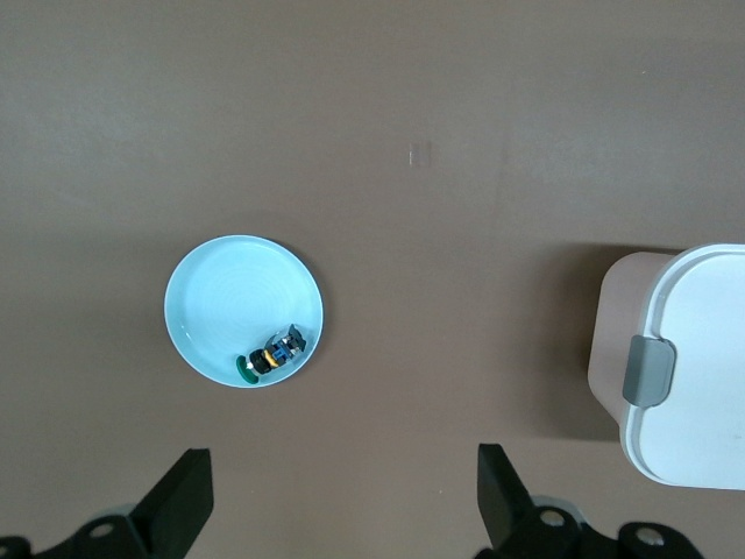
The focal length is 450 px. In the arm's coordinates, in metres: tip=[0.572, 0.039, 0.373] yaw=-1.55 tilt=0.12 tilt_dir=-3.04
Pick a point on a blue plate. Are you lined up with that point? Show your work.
Blue plate: pixel (220, 292)
Where the gripper would land: (364, 271)
Gap right in the image ≈ -0.173 m
Gap up in the image ≈ -0.022 m
Image right, in the arm's axes = (cos(yaw), sin(yaw)) = (cos(-1.55), sin(-1.55)) = (0.021, -1.000)
Image up, in the arm's axes = (-sin(yaw), cos(yaw)) = (1.000, 0.021)
Move = gap right · image right + gap up · image up = -0.173 · (0.021, -1.000) + (-0.022) · (1.000, 0.021) = (-0.026, 0.173) m
Goal = tip + move = (0.572, 0.039) + (-0.026, 0.173) = (0.546, 0.212) m
Distance to move = √((-0.026)² + 0.173²) = 0.175 m
Lined up (within 0.02 m)? 0.175 ≥ 0.02, so no
